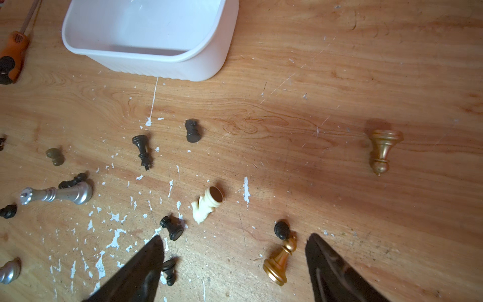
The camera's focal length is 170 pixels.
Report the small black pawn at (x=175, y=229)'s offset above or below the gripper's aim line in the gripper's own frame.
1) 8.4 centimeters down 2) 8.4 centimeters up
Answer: 1)
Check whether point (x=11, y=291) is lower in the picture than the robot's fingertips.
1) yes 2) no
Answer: 1)
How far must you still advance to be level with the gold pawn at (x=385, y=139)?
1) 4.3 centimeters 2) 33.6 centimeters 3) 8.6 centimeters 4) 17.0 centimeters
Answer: 3)
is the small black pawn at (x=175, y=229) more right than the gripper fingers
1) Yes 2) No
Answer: 2)
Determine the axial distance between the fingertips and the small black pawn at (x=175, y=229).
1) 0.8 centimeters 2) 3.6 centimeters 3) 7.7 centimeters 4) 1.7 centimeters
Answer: 3)
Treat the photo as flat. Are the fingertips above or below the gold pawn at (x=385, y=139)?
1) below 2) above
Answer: 1)
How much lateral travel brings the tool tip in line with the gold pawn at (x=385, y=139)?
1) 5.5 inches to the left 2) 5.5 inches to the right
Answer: 2)
